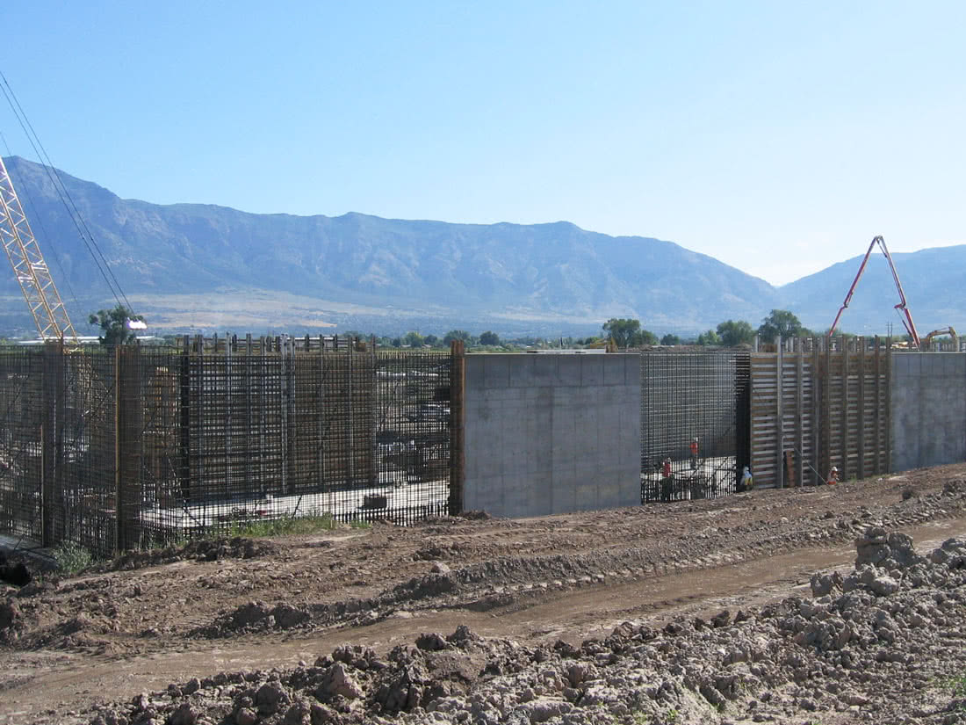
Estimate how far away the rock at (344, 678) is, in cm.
676.2
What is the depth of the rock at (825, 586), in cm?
997.7
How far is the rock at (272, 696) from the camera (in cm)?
655.1
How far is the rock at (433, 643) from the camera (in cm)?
777.3
